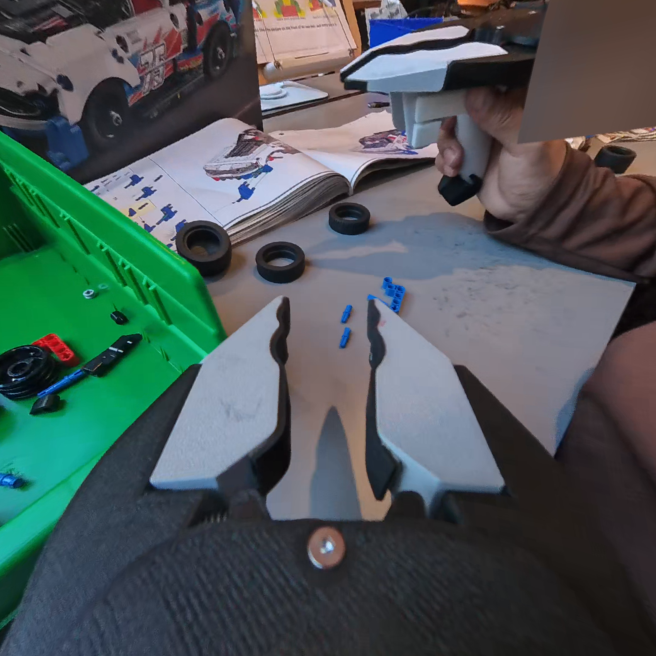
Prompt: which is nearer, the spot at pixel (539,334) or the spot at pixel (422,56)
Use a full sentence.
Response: Between the spot at pixel (539,334) and the spot at pixel (422,56), the lens is nearest to the spot at pixel (422,56).

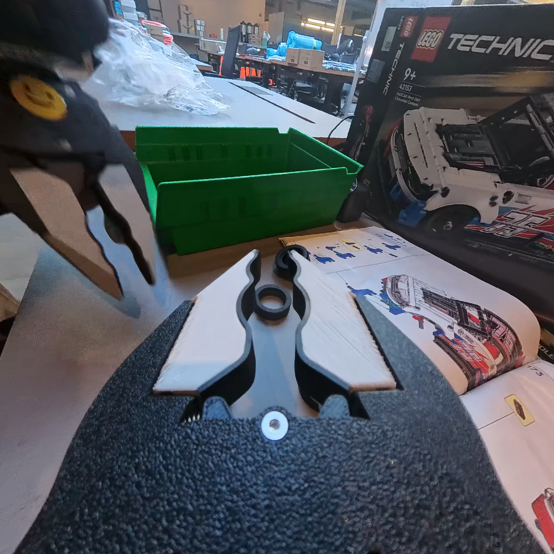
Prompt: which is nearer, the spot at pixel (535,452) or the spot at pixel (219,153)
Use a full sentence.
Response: Between the spot at pixel (535,452) and the spot at pixel (219,153), the lens is nearest to the spot at pixel (535,452).

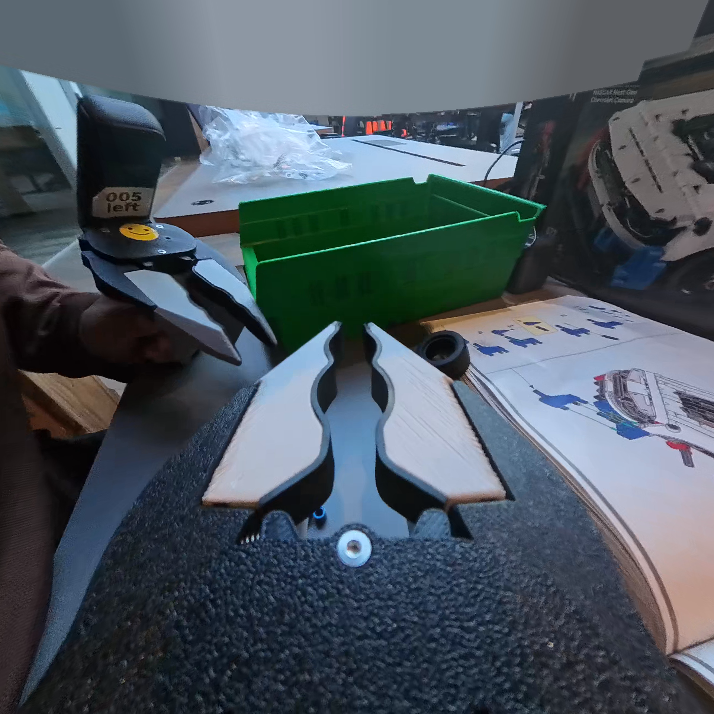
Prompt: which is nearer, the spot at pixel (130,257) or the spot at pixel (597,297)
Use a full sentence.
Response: Between the spot at pixel (130,257) and the spot at pixel (597,297), the lens is nearest to the spot at pixel (130,257).

